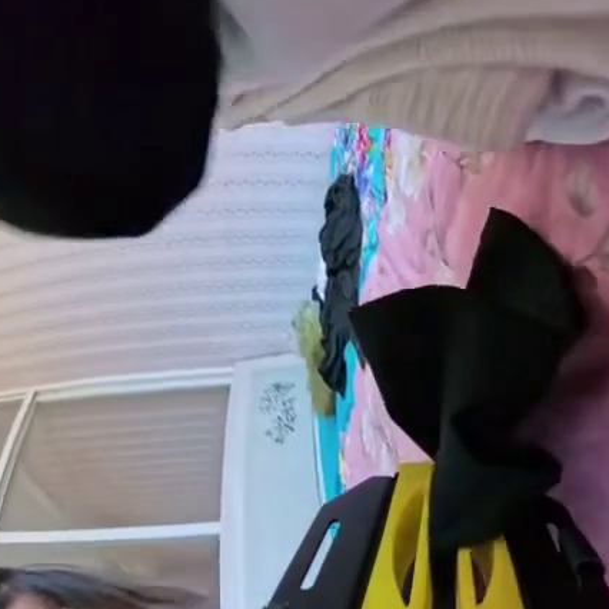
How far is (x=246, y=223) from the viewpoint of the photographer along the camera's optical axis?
2.06 metres

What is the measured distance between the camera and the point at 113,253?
2.02 meters

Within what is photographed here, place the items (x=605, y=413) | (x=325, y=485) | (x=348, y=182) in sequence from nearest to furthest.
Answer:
(x=605, y=413) < (x=348, y=182) < (x=325, y=485)

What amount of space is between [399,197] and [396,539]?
1.639 feet

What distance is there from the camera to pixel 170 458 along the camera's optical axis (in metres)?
2.38

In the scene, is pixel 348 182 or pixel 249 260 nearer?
pixel 348 182

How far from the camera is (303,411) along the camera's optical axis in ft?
7.08

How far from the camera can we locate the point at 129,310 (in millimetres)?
2249

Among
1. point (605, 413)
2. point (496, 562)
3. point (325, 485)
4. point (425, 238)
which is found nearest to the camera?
point (496, 562)

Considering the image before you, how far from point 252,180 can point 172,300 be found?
78.1cm

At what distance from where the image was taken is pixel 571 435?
0.14 m

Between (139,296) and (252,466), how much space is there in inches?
43.14

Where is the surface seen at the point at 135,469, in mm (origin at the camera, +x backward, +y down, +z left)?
(-2354, 918, 1121)

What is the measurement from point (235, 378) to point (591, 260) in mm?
2411

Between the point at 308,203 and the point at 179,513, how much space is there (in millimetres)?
1817

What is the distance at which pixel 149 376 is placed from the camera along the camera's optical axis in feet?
8.39

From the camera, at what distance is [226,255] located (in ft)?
7.06

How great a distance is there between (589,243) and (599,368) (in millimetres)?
59

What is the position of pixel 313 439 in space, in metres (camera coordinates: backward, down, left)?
(-1.997, 0.679, -0.031)

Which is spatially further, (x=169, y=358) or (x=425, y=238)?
(x=169, y=358)

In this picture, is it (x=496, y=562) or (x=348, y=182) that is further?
(x=348, y=182)

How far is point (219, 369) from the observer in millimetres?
2617

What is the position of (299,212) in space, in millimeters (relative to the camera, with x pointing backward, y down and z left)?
(-2058, -454, 38)
